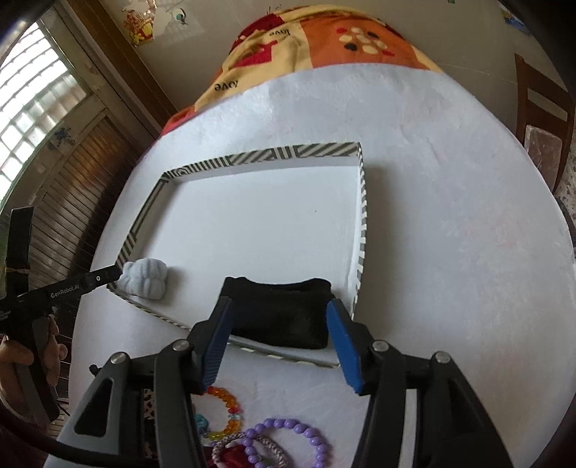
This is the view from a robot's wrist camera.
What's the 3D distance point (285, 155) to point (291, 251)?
Roughly 12.9 centimetres in a straight line.
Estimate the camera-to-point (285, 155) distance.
It's 26.7 centimetres away.
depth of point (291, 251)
I'd estimate 22.3 centimetres.
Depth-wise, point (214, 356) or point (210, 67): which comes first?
The closer one is point (214, 356).
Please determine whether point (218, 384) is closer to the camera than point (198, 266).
yes
